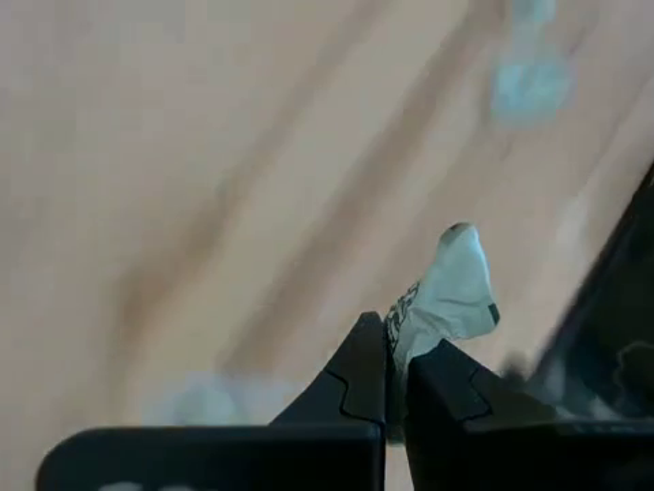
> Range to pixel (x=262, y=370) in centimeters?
I'd say 22.2 cm.
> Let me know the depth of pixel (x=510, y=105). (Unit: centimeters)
That's 25.3 cm.
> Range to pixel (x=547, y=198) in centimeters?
Close to 27.4 cm.
